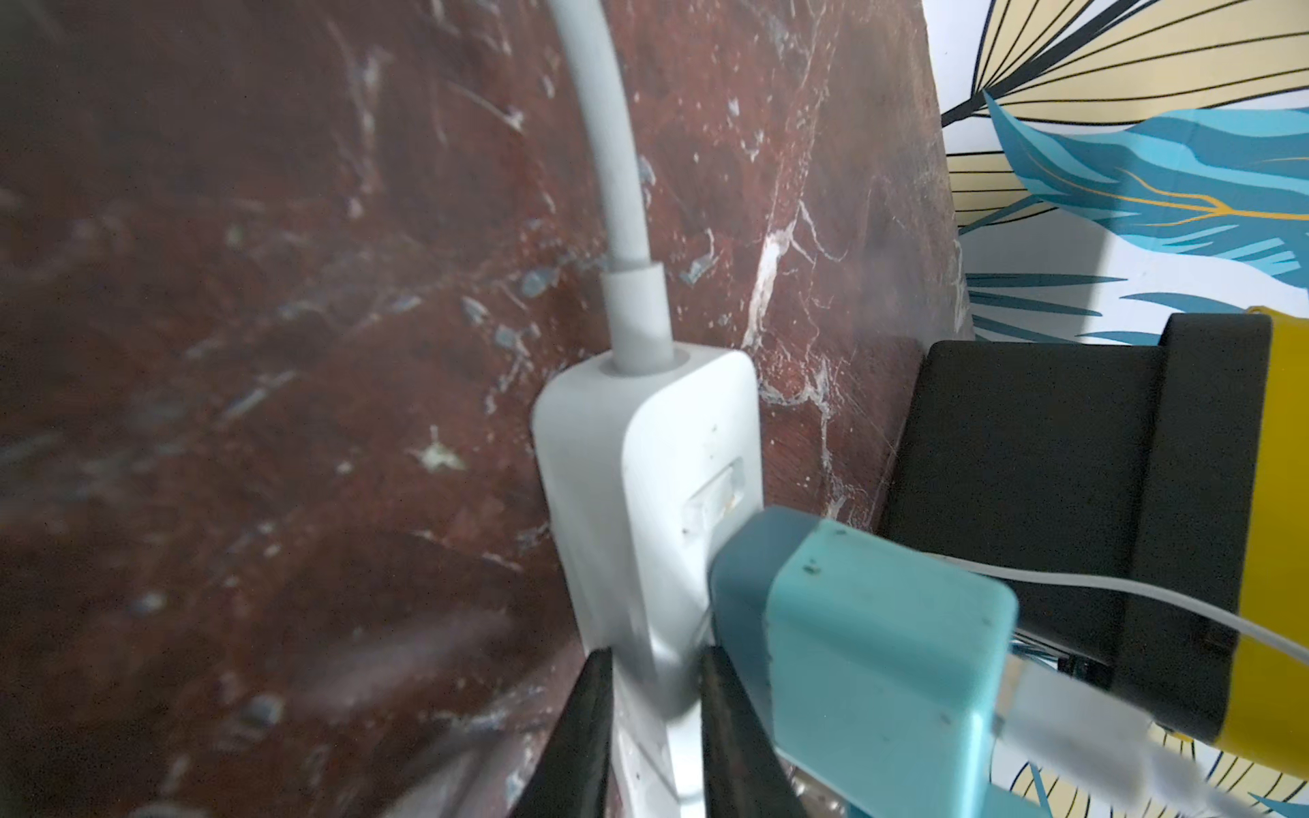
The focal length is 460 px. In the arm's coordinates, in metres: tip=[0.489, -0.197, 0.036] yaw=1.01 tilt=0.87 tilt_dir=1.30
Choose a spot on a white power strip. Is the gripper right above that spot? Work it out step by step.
White power strip: at (648, 444)
Spot straight below the gripper: (652, 666)
Error right in the image ≈ -0.007 m
Error up in the image ≈ 0.049 m
Image right, in the arm's axes = (cos(yaw), sin(yaw)) = (cos(1.01), sin(1.01)) = (0.532, 0.847)
Image up, in the arm's axes = (-sin(yaw), cos(yaw)) = (-0.847, 0.532)
Move = error right × image right + error up × image up = -0.007 × (0.532, 0.847) + 0.049 × (-0.847, 0.532) = (-0.045, 0.020) m
New position = tip + move = (0.489, -0.197) + (-0.045, 0.020) = (0.444, -0.177) m
Length of the move = √((-0.045)² + 0.020²) = 0.049 m
Lined up (within 0.02 m)? 0.049 ≥ 0.02, so no
